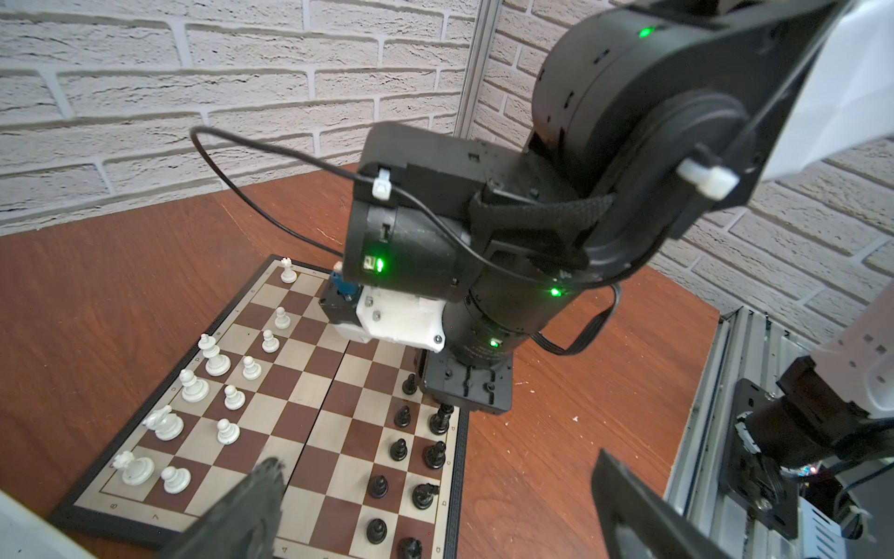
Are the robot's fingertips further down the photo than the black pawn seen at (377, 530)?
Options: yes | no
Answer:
no
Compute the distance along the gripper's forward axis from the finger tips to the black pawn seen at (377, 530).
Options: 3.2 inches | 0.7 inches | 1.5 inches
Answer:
3.2 inches
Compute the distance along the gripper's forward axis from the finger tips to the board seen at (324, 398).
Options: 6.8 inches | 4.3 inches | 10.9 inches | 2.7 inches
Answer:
6.8 inches
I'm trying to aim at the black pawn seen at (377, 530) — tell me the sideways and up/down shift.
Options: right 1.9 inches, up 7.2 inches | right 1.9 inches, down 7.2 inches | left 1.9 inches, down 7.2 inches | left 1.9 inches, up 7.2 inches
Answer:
left 1.9 inches, down 7.2 inches
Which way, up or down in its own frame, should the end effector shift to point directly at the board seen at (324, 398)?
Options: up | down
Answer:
down
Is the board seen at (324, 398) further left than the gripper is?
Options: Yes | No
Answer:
Yes
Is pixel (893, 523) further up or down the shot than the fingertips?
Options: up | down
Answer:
down
